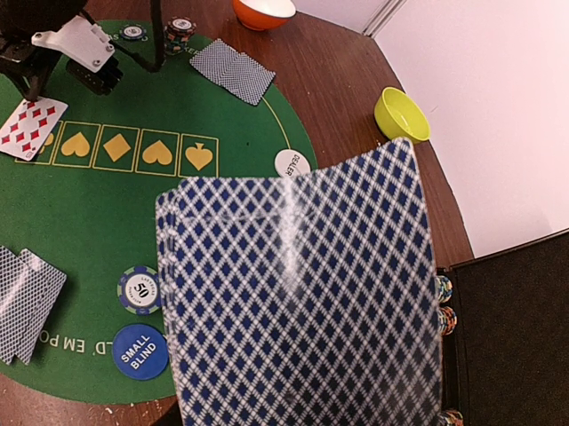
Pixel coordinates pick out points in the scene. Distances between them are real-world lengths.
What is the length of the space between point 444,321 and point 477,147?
352mm

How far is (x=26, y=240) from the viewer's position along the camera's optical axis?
0.647 ft

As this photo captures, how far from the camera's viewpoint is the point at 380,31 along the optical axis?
680 millimetres

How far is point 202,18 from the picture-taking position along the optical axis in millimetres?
418

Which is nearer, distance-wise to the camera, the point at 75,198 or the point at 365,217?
the point at 365,217

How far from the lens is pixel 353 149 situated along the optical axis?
17.21 inches

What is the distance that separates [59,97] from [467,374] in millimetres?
617

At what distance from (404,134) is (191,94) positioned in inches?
12.72

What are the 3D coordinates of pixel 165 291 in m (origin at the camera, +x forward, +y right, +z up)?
(0.061, -0.027, -0.018)

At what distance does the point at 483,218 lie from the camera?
19.10 inches

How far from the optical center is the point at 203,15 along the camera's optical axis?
42.1cm

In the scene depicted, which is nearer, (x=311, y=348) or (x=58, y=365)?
(x=311, y=348)

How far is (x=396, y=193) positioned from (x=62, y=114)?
34.5 cm

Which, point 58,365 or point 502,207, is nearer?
point 58,365

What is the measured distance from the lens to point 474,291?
0.35 metres

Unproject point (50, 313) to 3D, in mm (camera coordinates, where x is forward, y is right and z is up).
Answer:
(187, -199, -86)

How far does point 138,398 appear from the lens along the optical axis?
0.20 meters
